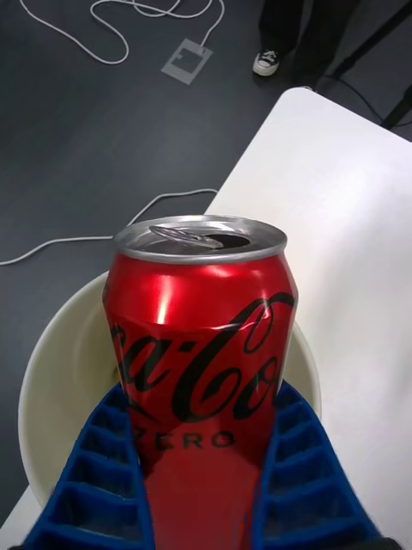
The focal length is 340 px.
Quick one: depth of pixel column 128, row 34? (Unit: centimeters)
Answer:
That's 161.9 cm.
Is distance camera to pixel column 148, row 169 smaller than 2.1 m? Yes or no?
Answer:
yes
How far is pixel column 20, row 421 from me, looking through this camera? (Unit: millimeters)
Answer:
Its depth is about 216 mm.
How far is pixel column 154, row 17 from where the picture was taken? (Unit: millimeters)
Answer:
Pixel column 154, row 17 sits about 1657 mm away.
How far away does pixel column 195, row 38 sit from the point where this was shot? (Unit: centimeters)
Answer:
It's about 163.1 cm away.
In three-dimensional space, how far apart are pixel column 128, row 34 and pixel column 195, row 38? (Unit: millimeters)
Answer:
Approximately 325 mm.
